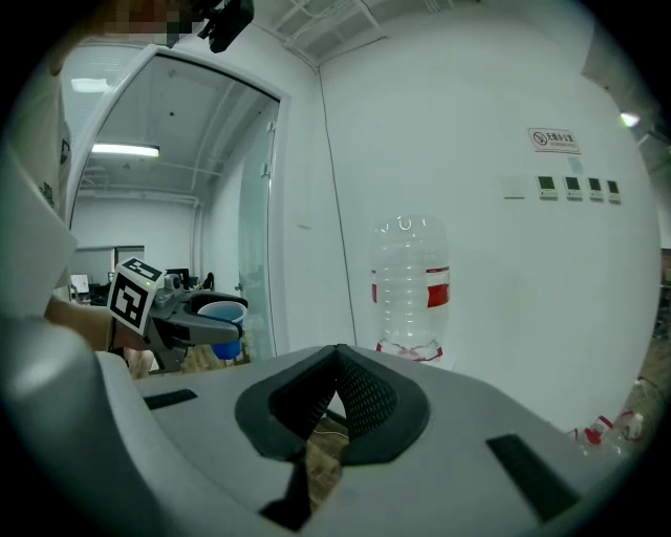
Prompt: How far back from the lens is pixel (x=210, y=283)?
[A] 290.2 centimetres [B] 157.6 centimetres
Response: A

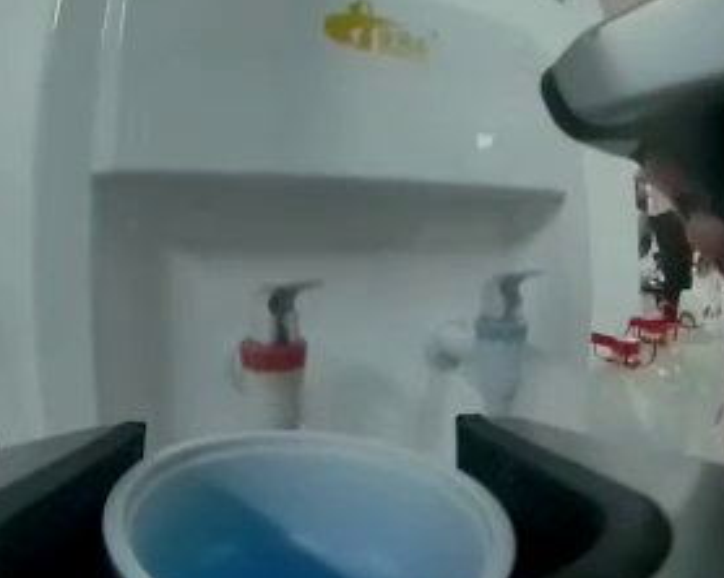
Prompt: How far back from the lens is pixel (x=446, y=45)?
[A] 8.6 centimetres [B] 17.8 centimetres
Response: B

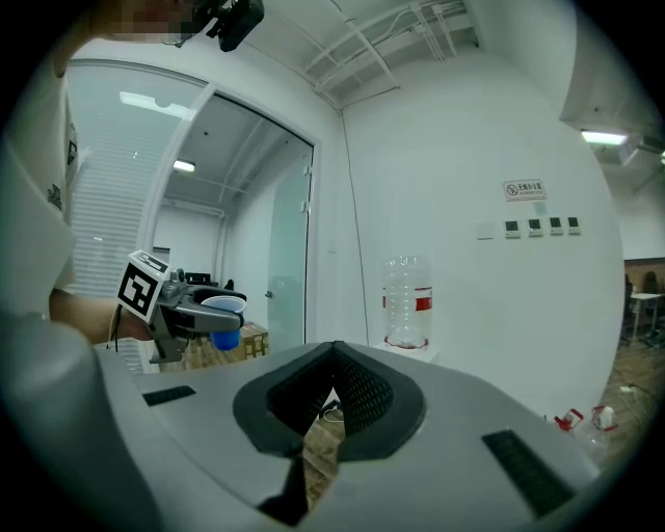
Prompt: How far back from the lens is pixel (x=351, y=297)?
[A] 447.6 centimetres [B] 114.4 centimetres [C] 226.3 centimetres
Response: B

